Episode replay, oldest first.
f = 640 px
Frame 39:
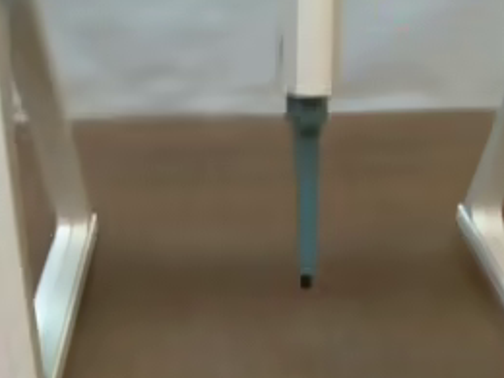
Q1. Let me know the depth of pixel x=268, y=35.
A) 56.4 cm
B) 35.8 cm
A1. A) 56.4 cm

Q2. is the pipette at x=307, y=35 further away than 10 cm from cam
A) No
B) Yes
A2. B) Yes

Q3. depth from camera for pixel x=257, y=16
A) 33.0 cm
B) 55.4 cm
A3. B) 55.4 cm

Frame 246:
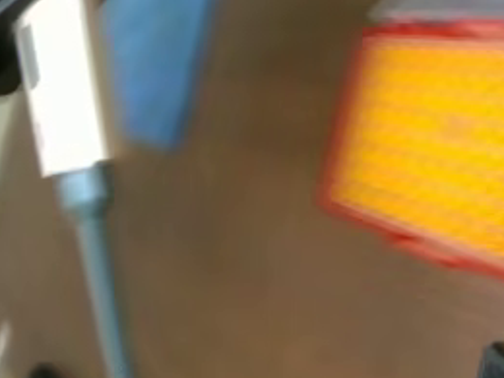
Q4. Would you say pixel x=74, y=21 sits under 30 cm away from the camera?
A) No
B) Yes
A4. B) Yes

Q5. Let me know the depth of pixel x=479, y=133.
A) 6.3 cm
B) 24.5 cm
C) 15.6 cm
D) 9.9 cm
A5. B) 24.5 cm

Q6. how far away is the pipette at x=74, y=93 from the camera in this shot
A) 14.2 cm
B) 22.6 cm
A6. B) 22.6 cm

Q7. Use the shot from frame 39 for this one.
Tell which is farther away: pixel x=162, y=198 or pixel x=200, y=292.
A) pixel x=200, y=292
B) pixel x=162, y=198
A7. B) pixel x=162, y=198

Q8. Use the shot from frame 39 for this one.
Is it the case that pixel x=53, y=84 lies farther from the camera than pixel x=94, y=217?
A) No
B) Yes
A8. A) No

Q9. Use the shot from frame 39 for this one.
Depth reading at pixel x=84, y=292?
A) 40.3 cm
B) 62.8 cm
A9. A) 40.3 cm

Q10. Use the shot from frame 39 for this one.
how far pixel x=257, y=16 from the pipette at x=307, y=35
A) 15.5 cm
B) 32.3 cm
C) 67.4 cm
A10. B) 32.3 cm

